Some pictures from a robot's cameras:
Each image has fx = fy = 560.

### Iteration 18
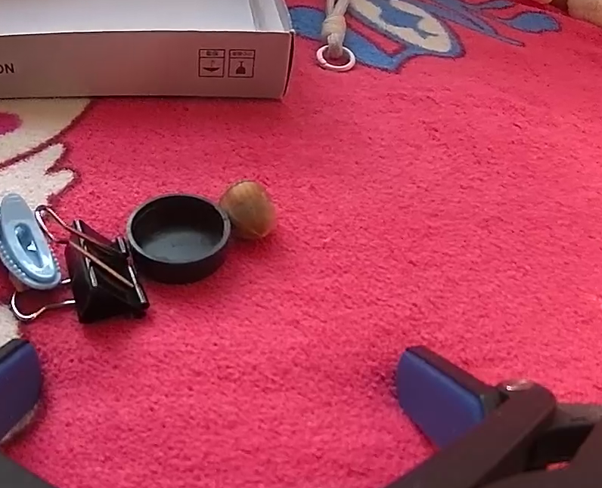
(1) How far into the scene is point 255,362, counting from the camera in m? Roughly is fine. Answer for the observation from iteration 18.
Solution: 0.16

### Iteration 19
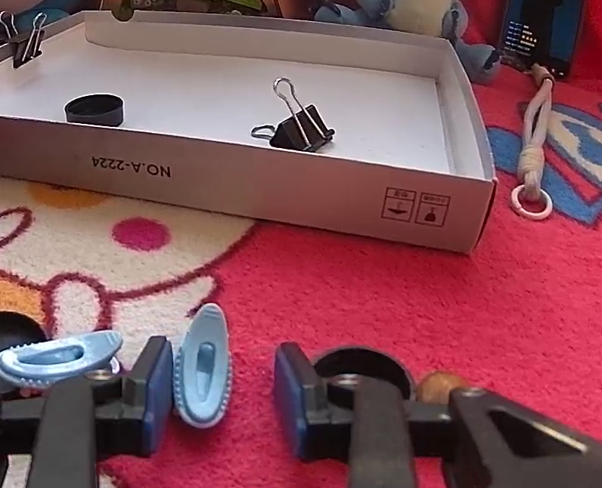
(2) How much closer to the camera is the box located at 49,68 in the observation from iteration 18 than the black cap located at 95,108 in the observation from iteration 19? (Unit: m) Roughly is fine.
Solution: 0.07
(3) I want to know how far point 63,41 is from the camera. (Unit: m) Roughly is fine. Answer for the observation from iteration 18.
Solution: 0.23

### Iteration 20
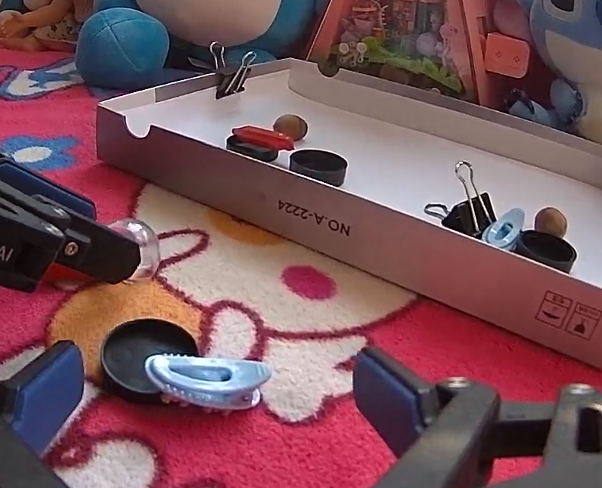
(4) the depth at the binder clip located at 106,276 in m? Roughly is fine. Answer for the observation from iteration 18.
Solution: 0.16
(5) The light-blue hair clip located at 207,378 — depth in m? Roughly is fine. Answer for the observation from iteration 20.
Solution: 0.17
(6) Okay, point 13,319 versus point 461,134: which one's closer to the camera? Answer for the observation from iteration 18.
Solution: point 13,319
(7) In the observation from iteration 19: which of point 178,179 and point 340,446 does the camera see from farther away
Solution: point 178,179
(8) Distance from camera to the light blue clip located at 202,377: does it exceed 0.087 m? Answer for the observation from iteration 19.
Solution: yep
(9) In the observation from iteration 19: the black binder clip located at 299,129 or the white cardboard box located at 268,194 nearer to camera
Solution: white cardboard box
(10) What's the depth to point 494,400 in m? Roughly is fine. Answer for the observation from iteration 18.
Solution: 0.10
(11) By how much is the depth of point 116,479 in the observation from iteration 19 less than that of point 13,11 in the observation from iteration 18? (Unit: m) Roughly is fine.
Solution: 0.20
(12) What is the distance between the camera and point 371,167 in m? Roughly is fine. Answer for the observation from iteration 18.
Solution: 0.24
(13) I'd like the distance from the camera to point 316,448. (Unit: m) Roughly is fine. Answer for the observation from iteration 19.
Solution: 0.10
